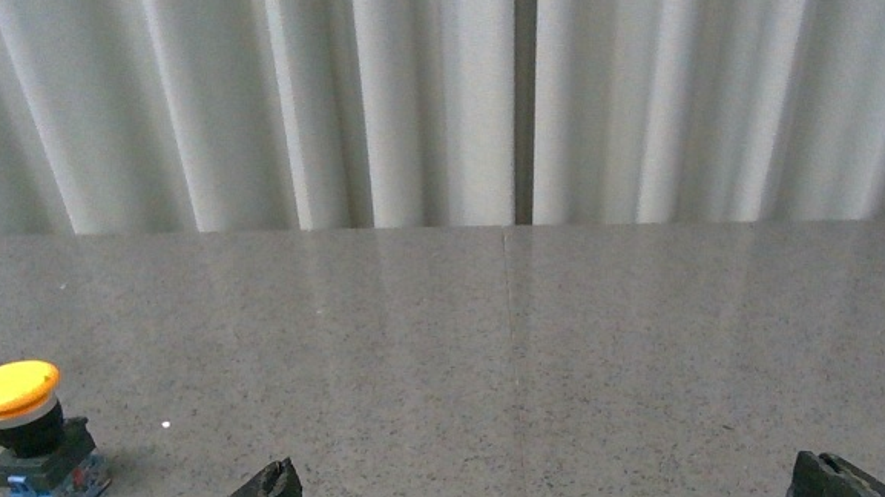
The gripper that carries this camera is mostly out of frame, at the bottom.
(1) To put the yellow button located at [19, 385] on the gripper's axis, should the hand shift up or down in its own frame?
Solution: down
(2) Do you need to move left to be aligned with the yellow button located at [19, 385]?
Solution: Yes.
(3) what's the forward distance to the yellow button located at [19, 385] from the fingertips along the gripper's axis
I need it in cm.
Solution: 14.8
